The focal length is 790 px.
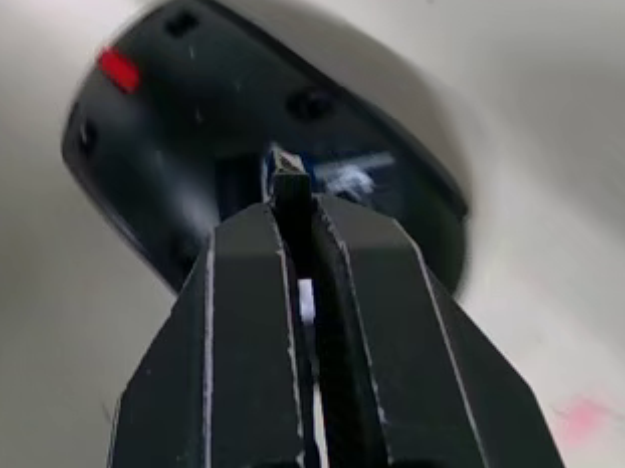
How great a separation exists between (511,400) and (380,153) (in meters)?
0.093

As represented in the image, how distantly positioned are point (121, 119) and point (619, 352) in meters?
0.115

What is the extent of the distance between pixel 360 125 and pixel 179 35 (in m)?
0.052

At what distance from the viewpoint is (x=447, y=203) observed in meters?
0.158

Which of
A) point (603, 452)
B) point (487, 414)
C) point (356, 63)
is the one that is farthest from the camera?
point (356, 63)

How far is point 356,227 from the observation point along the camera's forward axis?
8.4 cm

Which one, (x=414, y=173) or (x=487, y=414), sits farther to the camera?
(x=414, y=173)

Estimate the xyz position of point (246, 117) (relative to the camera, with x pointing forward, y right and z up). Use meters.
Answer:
(0.166, -0.014, 0.025)

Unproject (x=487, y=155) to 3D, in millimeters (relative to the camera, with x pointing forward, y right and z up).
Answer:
(175, 37, 17)

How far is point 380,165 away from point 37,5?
133 millimetres

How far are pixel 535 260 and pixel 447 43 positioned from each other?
0.054 meters

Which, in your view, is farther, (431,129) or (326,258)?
(431,129)

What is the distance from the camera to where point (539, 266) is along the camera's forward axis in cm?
16.6

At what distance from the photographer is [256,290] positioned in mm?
72

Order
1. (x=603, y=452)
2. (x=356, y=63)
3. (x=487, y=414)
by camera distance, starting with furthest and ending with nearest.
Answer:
(x=356, y=63) > (x=603, y=452) > (x=487, y=414)

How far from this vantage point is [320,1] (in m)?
0.196

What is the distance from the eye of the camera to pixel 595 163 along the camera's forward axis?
0.547 feet

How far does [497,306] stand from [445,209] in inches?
0.96

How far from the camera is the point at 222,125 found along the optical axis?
168 mm

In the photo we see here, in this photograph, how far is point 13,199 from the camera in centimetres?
21.2

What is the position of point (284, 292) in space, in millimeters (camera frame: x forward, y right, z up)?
(72, -3, -5)

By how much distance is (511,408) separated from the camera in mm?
66

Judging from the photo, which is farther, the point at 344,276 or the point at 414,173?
the point at 414,173
